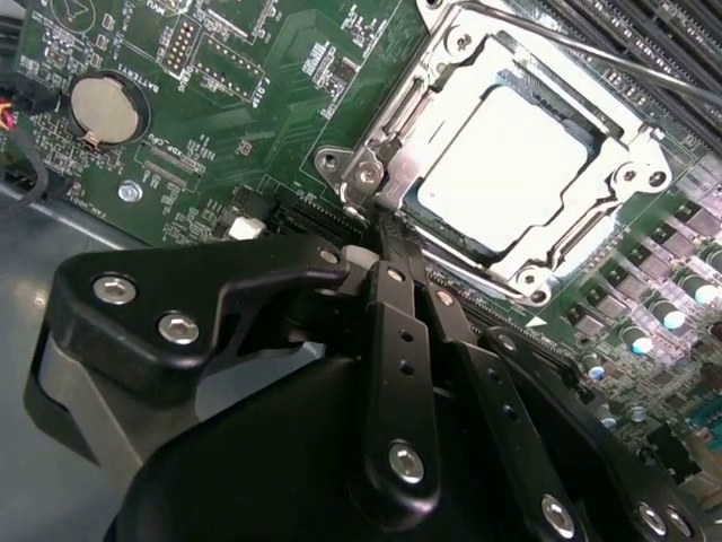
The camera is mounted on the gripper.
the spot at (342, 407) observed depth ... 7.7 cm.
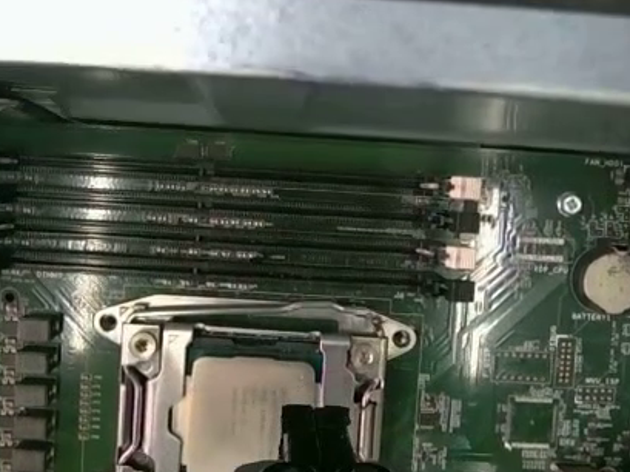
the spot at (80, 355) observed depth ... 19.3 cm.
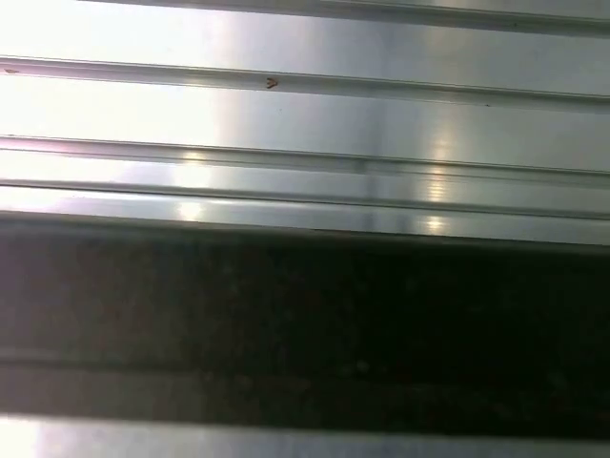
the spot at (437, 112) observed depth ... 20.2 cm.
